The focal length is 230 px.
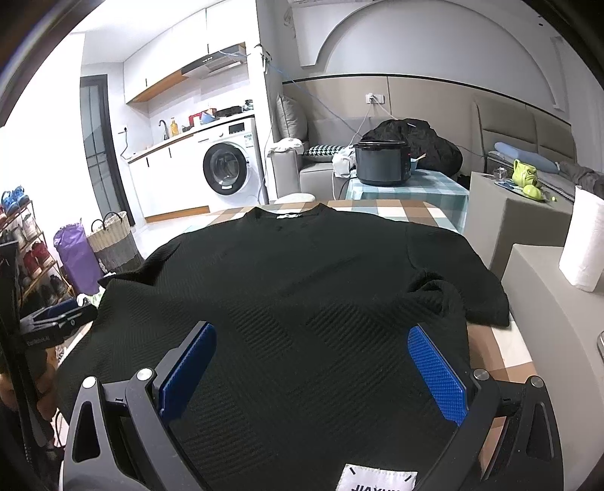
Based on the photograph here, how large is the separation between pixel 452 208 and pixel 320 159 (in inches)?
53.81

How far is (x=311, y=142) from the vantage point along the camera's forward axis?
251.8cm

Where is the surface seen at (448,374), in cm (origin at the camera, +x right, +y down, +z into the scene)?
(5.3, 4.4, 7.1)

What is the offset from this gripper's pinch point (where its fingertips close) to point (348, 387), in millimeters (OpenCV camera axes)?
(32, 79, 61)

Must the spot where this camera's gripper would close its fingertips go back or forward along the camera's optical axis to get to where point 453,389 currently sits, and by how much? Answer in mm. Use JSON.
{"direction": "back", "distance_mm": 64}

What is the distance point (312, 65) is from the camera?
6.745ft

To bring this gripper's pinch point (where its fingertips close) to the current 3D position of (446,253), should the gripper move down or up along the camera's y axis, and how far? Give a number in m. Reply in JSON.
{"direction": "up", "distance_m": 0.051}

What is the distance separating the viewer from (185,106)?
2308 mm

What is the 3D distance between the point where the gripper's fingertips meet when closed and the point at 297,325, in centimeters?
12.6

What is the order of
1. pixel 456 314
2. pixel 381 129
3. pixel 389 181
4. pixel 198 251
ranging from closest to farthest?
pixel 456 314, pixel 198 251, pixel 389 181, pixel 381 129

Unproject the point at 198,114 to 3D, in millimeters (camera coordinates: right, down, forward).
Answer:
(-1431, -1847, 2195)

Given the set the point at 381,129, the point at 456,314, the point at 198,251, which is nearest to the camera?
the point at 456,314

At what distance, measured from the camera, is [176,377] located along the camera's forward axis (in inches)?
2.72

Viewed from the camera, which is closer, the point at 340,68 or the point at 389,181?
the point at 389,181

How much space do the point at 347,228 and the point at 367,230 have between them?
0.045 metres

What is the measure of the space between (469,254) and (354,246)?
217mm

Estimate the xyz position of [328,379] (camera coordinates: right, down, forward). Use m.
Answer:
(0.015, 0.111, 0.200)

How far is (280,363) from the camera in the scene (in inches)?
8.56

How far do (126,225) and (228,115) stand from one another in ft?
5.355

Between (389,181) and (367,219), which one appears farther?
(389,181)

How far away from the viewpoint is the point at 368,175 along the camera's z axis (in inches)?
46.98

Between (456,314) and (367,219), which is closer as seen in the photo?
(456,314)

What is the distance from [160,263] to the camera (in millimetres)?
448

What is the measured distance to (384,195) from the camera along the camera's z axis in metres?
1.093

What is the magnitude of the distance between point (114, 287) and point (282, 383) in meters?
0.388

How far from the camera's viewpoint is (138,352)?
0.748ft

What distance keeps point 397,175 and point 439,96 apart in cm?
179.2
